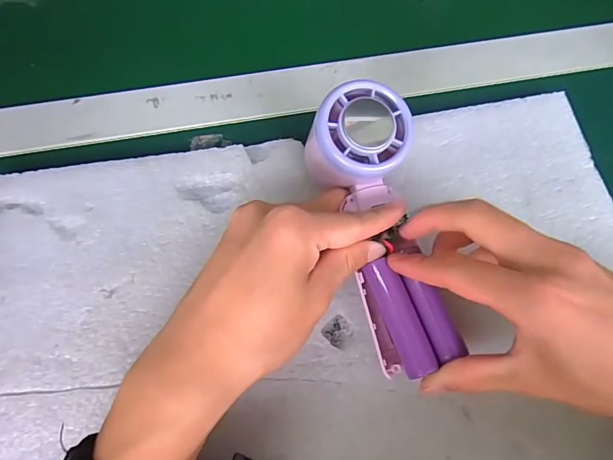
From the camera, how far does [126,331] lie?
25.5 centimetres

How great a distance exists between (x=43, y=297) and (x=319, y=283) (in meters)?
0.175

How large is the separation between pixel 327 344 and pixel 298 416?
0.143ft

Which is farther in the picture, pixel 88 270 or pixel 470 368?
pixel 88 270

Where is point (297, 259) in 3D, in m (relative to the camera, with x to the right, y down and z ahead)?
(-0.004, 0.013, 0.195)

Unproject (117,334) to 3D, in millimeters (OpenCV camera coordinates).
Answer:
(-112, 62, 254)

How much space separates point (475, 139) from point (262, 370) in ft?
0.702

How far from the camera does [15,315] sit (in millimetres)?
261

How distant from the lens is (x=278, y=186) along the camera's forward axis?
288 mm

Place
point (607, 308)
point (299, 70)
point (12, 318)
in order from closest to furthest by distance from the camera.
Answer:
1. point (607, 308)
2. point (12, 318)
3. point (299, 70)

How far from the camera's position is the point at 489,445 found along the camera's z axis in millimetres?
238

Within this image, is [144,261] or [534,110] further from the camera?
[534,110]

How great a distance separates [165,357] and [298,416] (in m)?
0.094

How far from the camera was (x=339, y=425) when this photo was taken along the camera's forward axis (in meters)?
0.242

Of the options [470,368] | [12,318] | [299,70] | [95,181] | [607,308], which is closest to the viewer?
[607,308]

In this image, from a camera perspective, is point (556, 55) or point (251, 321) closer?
point (251, 321)

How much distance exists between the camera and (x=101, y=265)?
0.880ft

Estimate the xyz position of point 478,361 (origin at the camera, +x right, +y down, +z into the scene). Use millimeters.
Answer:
(86, 66, 215)

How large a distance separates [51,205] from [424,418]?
26.8cm

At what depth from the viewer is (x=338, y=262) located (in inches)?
8.80

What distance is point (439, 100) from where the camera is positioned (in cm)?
31.7

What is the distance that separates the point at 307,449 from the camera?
0.780 ft

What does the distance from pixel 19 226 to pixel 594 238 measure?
36.8 centimetres
